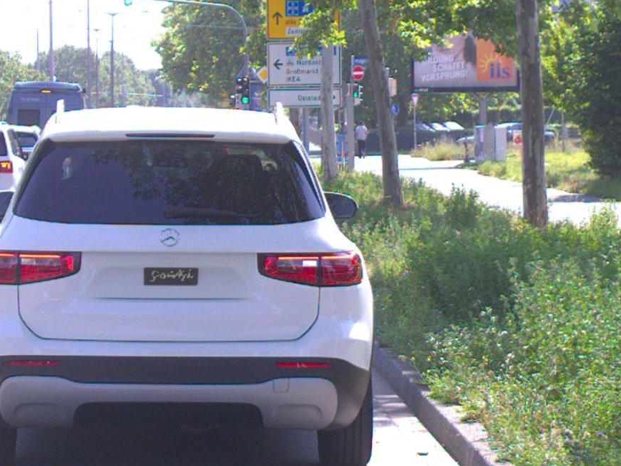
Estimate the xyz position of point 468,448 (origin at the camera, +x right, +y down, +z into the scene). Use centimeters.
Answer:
(75, 102, 1173)

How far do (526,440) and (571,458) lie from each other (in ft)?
1.80

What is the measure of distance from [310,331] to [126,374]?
0.79 m

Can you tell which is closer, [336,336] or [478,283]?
[336,336]

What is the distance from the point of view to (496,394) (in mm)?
12633

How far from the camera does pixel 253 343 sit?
33.5 feet

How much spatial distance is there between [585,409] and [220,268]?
7.89ft

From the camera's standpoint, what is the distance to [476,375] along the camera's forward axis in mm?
13033

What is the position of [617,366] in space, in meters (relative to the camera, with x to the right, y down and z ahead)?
(1.23, 0.53, 9.93)

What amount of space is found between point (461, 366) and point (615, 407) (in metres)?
3.60

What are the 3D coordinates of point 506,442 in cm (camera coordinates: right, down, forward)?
(86, 91, 1086)

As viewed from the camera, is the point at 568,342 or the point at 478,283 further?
the point at 478,283

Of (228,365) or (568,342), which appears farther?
(568,342)

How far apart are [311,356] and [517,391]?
213cm

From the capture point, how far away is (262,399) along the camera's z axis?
10.1m

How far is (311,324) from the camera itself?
10.3m

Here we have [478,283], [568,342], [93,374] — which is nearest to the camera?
[93,374]

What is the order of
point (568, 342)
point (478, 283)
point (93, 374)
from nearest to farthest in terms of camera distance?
point (93, 374)
point (568, 342)
point (478, 283)

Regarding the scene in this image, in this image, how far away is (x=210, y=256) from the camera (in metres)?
10.2

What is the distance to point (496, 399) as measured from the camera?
1129cm

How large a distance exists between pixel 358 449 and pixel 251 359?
84cm

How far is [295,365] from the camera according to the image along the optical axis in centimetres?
1019

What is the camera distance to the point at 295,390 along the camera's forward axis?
10184mm
